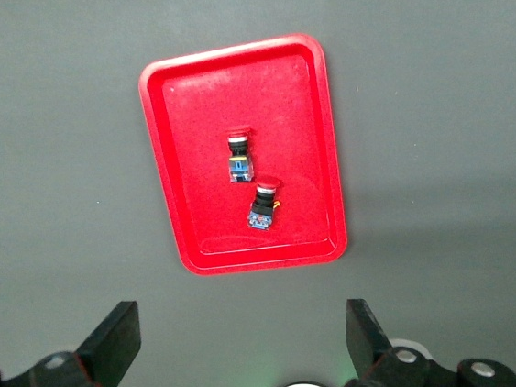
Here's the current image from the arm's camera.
Prompt: I'm the arm. In my wrist camera, how far is the red tray seen at (199, 102) above or below where I'm pointing? Round it.
Response: Up: 16 centimeters.

Prompt: Tell me whether the red tray seen at (199, 102) sits left of the fingers. Answer yes or no.
Response: Yes.

Prompt: Along the line the hand is pointing, how far ahead of the fingertips does the red tray seen at (199, 102) lie? Round it.
Response: 38 centimeters.

